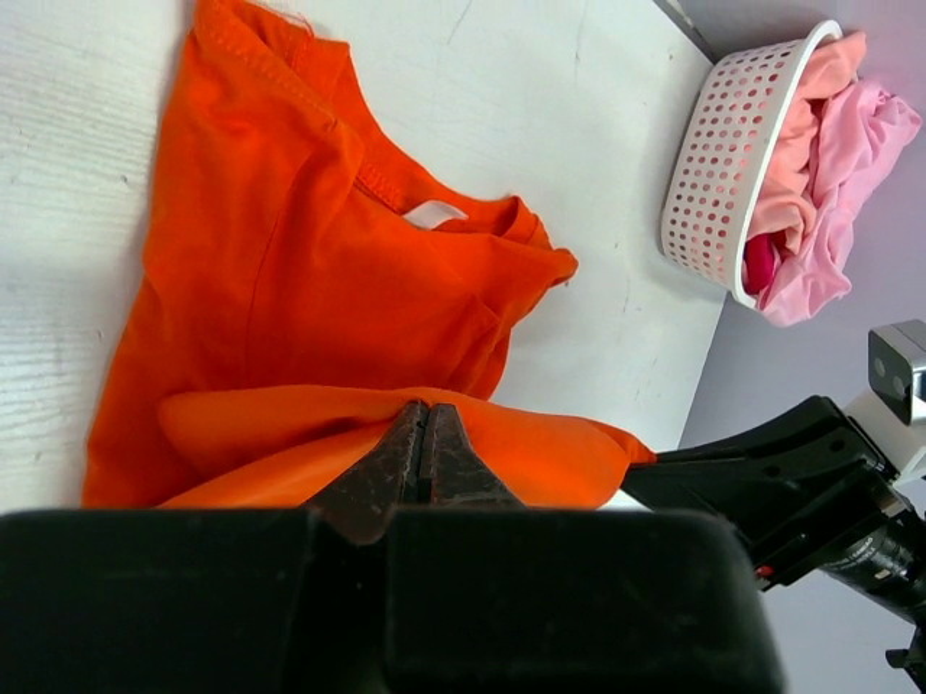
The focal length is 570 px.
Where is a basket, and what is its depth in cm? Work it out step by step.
Pixel: (747, 93)
Endpoints: (703, 276), (776, 46)
Size in the image = √((776 - 703)² + (276 - 46)²) = 241 px
Physical size ≈ 19.6 cm
Distance from the camera = focal length × physical size / size in the image = 570 × 19.6 / 241 = 46.4 cm
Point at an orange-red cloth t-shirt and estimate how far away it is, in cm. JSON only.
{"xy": [297, 311], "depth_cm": 28.0}
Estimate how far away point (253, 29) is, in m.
0.226
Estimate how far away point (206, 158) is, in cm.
22.7
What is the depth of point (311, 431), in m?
0.209
